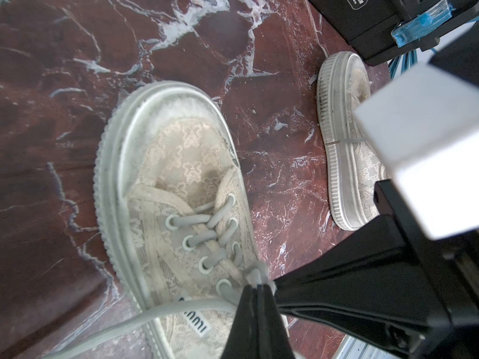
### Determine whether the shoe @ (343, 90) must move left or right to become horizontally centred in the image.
Left.

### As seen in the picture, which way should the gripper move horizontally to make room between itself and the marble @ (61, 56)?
Right.

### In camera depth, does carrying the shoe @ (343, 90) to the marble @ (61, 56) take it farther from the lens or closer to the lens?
Closer.

